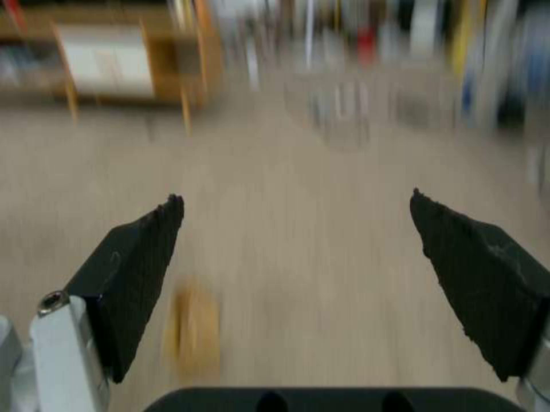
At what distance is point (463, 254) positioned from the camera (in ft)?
0.277

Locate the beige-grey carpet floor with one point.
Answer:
[298,269]

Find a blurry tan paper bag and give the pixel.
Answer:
(193, 328)
